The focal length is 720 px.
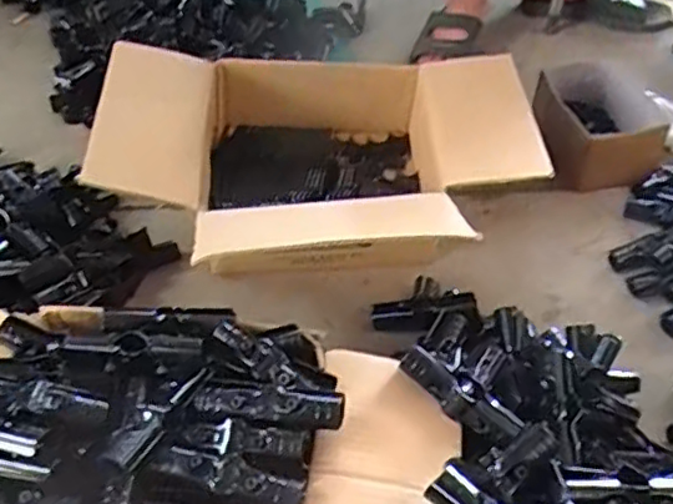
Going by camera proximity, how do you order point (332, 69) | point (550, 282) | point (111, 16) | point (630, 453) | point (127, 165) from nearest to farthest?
point (630, 453)
point (127, 165)
point (550, 282)
point (332, 69)
point (111, 16)

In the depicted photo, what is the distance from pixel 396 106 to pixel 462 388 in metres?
0.544

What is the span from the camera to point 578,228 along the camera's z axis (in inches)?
40.88

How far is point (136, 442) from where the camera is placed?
0.603 meters

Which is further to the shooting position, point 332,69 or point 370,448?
point 332,69

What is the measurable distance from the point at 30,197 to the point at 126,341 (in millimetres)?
418

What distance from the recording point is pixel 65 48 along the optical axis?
129.8 centimetres

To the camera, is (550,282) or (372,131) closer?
(550,282)

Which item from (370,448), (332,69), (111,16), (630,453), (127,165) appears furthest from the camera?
(111,16)

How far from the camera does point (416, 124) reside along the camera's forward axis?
1081 millimetres

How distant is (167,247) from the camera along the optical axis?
0.969 meters

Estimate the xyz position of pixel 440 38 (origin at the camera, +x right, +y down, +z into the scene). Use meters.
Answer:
(0.190, -0.390, 1.310)

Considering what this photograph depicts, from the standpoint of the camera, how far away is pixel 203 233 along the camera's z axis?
80.2 centimetres

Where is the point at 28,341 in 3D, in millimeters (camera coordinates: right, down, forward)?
(-300, 87, 697)

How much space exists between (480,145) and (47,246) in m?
0.614

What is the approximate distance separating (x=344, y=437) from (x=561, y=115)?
2.199ft

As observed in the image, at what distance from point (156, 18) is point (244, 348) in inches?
30.06

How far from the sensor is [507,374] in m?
0.785

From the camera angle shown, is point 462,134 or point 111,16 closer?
point 462,134

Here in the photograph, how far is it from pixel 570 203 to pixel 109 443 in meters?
0.753

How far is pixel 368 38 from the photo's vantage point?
1494 millimetres

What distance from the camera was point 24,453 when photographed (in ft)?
1.928

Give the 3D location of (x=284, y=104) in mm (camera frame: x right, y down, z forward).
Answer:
(-78, -222, 1078)
